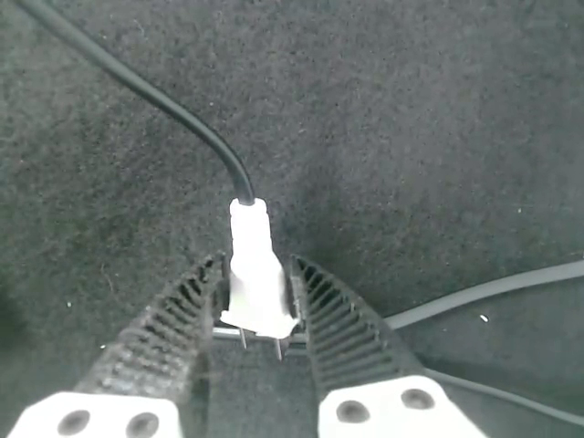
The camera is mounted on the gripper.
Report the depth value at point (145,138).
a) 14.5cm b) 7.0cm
a
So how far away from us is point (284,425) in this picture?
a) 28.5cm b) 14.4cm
b
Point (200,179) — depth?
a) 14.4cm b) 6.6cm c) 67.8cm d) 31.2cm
a
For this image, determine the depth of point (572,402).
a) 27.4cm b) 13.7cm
b
